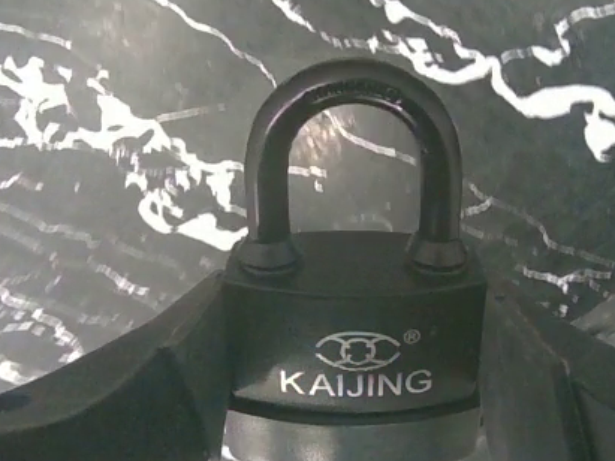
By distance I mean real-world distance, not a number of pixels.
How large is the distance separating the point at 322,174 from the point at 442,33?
8.1cm

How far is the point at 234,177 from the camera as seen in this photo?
0.285 meters

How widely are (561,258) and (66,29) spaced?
231mm

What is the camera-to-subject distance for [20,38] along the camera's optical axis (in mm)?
251

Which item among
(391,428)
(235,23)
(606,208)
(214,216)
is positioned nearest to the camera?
(391,428)

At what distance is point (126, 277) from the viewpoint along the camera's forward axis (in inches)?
13.51

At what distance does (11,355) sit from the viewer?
1.343 ft

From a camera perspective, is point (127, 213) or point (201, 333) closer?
point (201, 333)

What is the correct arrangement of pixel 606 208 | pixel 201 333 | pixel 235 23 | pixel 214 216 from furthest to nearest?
pixel 214 216
pixel 606 208
pixel 235 23
pixel 201 333

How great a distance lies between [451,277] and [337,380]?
0.031 metres

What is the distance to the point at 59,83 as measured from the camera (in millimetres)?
263

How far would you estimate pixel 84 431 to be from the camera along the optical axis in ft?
0.223

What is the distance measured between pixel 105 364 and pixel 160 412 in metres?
0.011

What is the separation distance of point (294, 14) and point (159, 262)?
0.155m

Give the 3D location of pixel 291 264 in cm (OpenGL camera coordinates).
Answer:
(-0.3, -0.7, -13.3)

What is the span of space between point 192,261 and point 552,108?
18.5cm

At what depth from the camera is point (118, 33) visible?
243mm

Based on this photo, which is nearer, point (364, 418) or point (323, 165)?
point (364, 418)

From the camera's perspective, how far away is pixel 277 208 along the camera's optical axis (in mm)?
135

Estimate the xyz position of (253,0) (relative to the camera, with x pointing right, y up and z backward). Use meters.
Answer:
(-0.019, 0.081, -0.227)

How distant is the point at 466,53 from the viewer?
0.752 feet

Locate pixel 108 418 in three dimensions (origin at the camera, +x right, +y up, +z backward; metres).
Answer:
(-0.022, -0.021, -0.075)

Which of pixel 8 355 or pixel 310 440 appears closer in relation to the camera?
pixel 310 440
